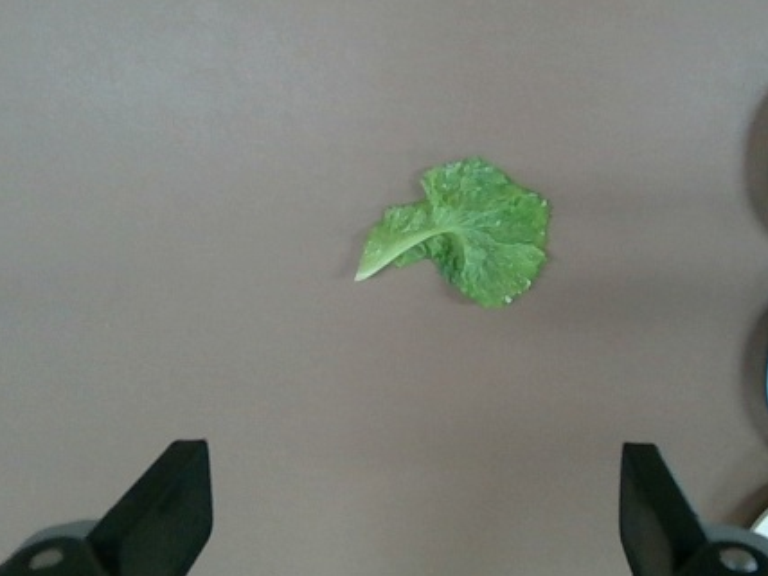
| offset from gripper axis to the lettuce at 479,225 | Right 2.7 cm, then up 1.9 cm. |
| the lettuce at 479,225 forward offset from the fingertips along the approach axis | 43.7 cm. |
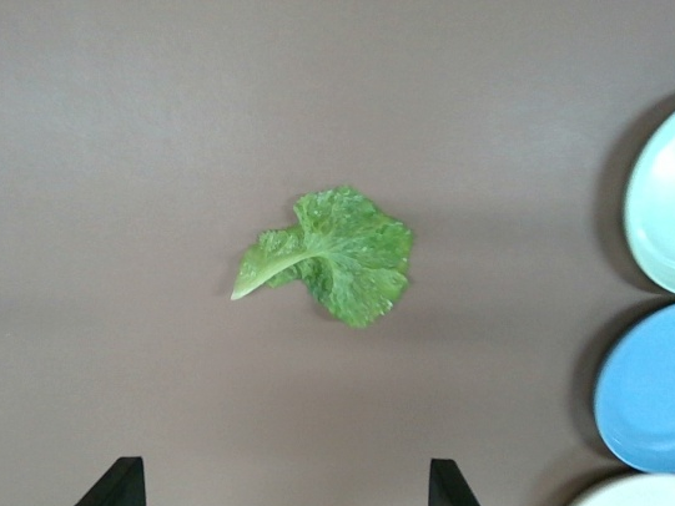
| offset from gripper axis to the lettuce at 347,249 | Right 3.7 cm, then up 8.7 cm. |
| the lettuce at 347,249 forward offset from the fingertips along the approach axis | 28.8 cm. |
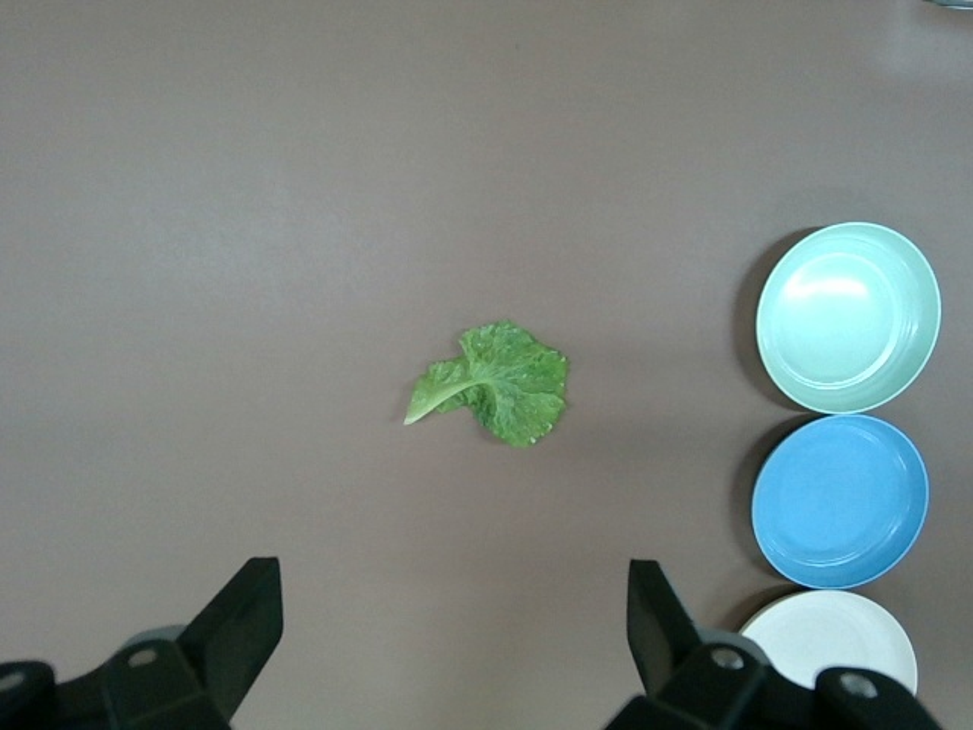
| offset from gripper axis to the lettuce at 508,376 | Right 2.7 cm, then up 1.9 cm. |
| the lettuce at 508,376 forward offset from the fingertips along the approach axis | 43.9 cm. |
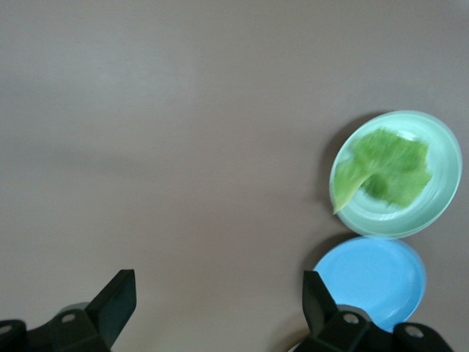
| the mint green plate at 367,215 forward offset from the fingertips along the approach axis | 29.9 cm. |
